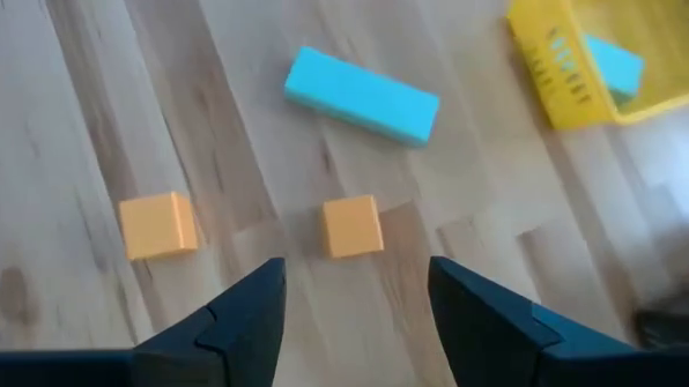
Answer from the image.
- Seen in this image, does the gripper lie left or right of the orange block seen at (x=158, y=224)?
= right
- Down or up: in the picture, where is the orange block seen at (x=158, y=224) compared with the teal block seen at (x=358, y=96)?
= down
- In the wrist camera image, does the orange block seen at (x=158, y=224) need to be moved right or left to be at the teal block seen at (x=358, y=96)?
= right
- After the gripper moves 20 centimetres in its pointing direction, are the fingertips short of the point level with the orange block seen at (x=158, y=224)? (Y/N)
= N
